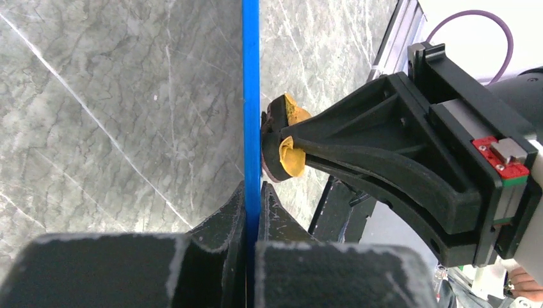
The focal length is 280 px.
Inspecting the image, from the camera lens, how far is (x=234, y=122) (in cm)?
29.1

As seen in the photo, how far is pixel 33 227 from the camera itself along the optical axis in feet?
0.635

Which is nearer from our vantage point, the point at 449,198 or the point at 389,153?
the point at 449,198

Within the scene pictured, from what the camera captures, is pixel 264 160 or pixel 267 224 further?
pixel 264 160

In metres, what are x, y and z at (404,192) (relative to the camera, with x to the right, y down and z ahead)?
(0.065, 0.018, 0.133)

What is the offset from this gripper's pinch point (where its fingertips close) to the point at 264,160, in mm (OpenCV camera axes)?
(2, -15, 22)

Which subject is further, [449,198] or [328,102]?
[328,102]

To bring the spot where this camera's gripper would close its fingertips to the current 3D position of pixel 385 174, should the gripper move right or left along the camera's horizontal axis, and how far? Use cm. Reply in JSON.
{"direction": "right", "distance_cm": 6.4}

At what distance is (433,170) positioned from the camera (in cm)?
12.5

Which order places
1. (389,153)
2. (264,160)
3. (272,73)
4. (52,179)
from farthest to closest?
(272,73) → (52,179) → (264,160) → (389,153)

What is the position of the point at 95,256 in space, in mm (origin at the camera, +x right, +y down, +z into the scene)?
(-21, 12, 33)

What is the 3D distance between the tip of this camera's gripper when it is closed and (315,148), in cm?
4.4

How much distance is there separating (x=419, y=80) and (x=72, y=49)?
0.236 meters

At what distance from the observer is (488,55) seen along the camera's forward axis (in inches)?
21.74

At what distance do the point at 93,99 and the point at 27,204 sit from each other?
86mm

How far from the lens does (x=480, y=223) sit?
0.106 metres

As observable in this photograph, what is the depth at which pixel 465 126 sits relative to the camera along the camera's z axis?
0.111 meters

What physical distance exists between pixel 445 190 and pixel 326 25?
1.063 ft

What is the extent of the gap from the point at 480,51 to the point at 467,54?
2.5 cm

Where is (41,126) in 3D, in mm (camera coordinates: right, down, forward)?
(-161, -21, 192)

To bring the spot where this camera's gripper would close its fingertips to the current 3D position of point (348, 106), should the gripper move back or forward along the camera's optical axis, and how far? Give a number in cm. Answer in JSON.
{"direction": "forward", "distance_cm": 3.0}

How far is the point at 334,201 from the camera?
15.89 inches

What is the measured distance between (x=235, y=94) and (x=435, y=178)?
21.9 centimetres

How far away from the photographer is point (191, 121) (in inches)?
10.27

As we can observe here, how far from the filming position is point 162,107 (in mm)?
243

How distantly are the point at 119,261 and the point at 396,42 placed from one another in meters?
0.553

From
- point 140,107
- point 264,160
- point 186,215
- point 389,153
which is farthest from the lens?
point 186,215
